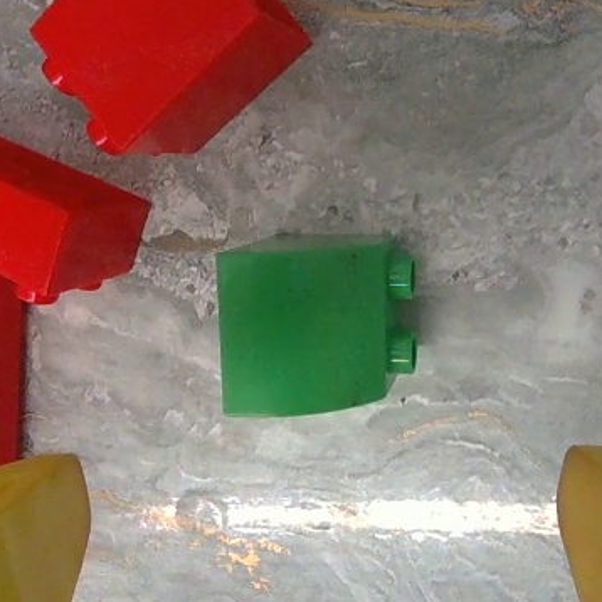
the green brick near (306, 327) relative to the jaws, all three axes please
left: 0.3 cm / up: 0.4 cm / forward: 3.4 cm
